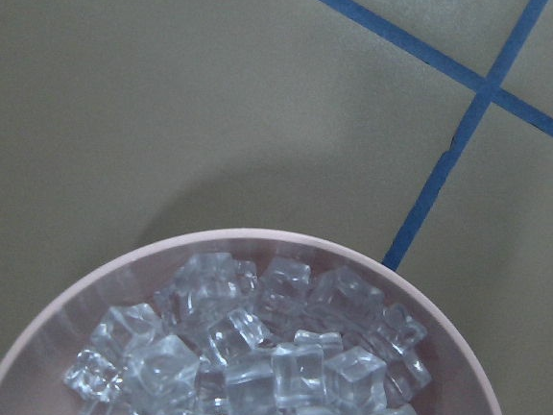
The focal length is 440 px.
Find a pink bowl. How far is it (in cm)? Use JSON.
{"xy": [457, 407], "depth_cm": 19.2}
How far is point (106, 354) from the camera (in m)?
0.200
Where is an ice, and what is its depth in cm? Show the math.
Position in the image: (298, 364)
Opposite edges: (297, 346), (299, 406)
Span in the image = sqrt((299 - 297)^2 + (406 - 346)^2) = 60 px
Real span ≈ 2.7 cm
Depth = focal length * real span / span in the image = 440 * 2.7 / 60 = 19.8 cm
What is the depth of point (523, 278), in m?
0.268
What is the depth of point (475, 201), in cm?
26.7
